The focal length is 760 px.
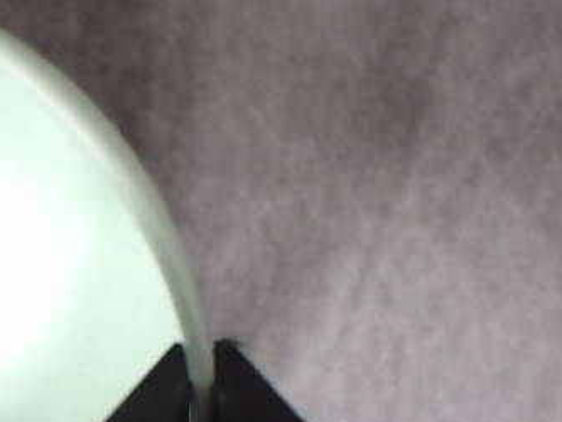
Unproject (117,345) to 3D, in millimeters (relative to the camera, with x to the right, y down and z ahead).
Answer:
(-31, 26, 145)

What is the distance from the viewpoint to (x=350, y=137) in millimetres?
157

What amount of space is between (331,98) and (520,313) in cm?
5.8

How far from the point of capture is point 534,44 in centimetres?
15.2

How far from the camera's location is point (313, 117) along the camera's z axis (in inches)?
6.19

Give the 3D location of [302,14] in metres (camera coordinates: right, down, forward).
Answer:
(0.004, -0.040, 0.154)

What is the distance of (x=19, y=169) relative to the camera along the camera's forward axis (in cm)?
14.6

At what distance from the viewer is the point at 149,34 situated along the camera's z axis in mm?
157

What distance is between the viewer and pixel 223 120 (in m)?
0.159

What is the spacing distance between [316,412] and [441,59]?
0.079 m

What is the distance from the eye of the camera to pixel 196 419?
4.33 inches

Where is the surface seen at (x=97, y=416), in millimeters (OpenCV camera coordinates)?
(-36, 40, 146)

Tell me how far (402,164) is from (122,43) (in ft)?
0.208

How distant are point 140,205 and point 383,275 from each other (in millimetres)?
62

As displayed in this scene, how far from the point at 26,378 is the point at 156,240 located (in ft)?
0.204

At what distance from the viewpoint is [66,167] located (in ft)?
0.463

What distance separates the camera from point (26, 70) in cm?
11.7

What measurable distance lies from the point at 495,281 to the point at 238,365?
6.7 centimetres
